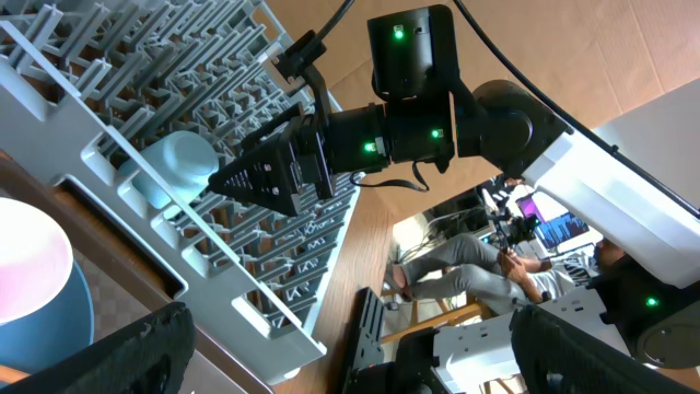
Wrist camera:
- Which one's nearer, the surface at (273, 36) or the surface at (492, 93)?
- Looks like the surface at (492, 93).
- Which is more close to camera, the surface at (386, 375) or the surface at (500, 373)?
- The surface at (500, 373) is nearer the lens.
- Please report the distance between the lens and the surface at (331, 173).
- 31.6 centimetres, roughly.
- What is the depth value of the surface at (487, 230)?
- Roughly 236.5 centimetres from the viewpoint.
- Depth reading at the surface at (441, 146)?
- The depth is 30.4 centimetres.
